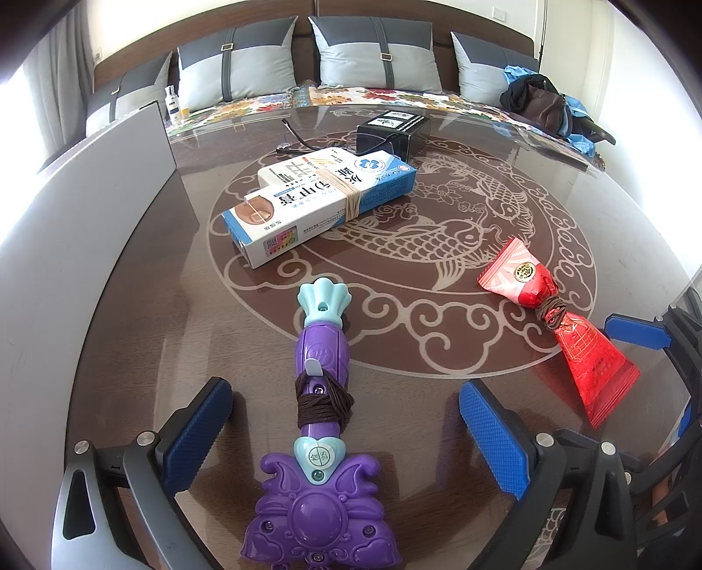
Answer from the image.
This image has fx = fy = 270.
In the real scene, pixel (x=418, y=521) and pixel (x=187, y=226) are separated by 24.3 cm, point to point.
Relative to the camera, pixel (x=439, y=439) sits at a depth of 10.2 cm.
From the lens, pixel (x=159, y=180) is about 22.9 cm away.
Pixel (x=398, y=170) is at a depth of 18.2 cm.
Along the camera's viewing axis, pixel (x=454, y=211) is 19.6 cm out.
